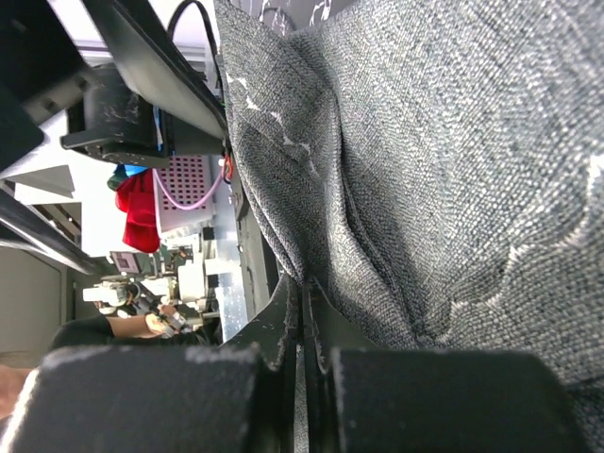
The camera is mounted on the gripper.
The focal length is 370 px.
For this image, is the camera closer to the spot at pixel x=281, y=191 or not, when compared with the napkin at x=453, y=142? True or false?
False.
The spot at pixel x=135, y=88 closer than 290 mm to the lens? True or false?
True.
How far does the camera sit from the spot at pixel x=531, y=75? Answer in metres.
Roughly 0.066 m.
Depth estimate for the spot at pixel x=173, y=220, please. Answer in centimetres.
Roughly 69.8 cm.
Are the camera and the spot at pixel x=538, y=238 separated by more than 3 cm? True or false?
True.
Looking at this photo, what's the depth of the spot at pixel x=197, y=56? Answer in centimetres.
Roughly 71.2 cm.
